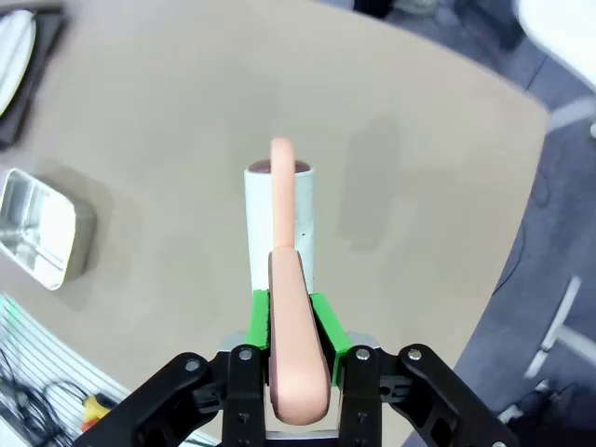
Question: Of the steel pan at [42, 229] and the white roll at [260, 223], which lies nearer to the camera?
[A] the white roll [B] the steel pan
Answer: A

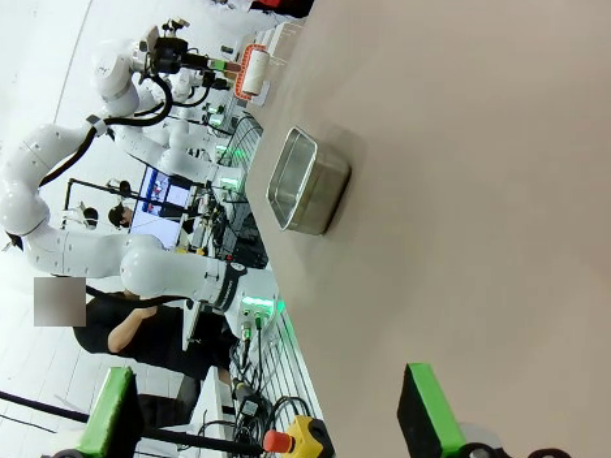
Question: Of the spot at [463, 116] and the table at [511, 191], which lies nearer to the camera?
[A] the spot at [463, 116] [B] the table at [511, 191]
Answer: B

